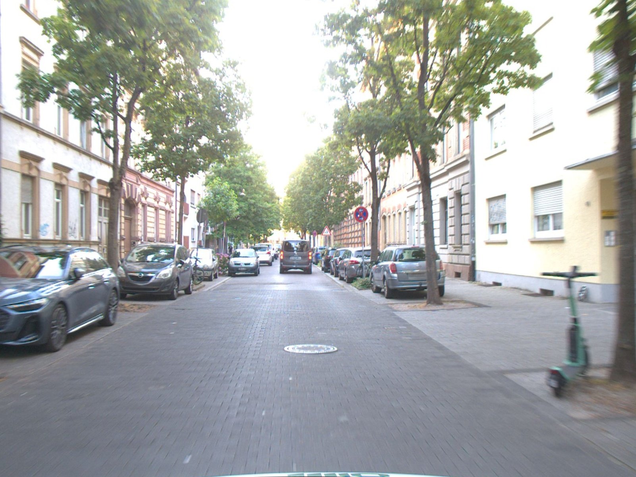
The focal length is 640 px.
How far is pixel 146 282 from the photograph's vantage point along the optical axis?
1753 centimetres

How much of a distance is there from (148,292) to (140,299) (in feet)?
1.46

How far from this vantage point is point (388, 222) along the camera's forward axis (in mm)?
45435

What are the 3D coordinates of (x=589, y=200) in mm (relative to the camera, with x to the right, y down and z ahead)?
(6355, -845, 15173)

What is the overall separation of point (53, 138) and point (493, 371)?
18.2 m

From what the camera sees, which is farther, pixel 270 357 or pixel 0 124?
pixel 0 124

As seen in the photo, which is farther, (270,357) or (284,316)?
(284,316)

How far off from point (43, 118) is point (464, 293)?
14.3 metres

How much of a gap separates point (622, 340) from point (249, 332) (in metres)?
5.92

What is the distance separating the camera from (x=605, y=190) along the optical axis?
14571 millimetres

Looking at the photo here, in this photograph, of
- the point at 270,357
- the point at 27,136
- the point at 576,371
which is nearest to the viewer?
the point at 576,371

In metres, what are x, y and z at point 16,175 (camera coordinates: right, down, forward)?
(-8.77, -1.73, 18.51)

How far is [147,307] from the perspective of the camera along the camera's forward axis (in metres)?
15.8

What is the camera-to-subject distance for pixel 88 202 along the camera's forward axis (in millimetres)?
25496

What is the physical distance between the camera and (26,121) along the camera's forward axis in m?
19.0

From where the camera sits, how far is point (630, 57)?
6.66 metres

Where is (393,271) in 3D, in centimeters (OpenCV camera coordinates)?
(209, 88, 1789)

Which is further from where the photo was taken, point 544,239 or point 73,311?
point 544,239

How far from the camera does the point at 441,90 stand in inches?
632

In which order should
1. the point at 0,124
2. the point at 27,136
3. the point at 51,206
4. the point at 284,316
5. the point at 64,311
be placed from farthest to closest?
the point at 51,206 > the point at 27,136 > the point at 0,124 > the point at 284,316 > the point at 64,311

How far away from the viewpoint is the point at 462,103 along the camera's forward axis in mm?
17516

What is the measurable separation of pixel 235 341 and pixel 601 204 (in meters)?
9.25

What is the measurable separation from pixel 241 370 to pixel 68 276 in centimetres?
403
